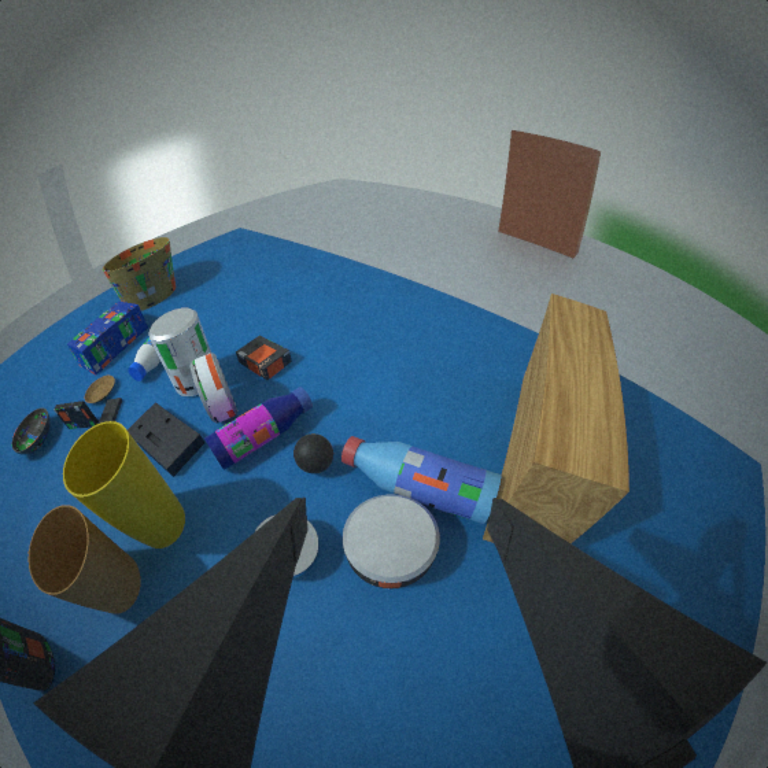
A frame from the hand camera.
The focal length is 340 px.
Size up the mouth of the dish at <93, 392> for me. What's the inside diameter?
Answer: 6 centimetres
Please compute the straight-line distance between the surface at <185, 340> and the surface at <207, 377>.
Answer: 8 centimetres
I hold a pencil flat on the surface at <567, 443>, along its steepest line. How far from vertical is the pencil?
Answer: 90 deg
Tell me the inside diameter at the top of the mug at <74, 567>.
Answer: 9 centimetres
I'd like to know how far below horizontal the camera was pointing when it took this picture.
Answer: 44 deg
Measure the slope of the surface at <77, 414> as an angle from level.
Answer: 90 deg
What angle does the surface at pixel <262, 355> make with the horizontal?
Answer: 0 deg
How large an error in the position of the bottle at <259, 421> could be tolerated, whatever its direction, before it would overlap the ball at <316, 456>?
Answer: 3 centimetres
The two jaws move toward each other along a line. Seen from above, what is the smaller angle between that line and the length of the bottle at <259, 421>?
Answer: 44 deg
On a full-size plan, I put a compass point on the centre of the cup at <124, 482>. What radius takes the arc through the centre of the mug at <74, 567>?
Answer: 9 centimetres
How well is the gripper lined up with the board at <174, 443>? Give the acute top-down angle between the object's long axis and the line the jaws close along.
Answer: 27 deg
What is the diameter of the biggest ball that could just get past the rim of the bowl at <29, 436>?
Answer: 9 centimetres
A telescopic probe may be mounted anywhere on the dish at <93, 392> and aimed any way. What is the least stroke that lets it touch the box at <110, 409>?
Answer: 1 centimetre
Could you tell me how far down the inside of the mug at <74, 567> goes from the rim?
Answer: 9 centimetres
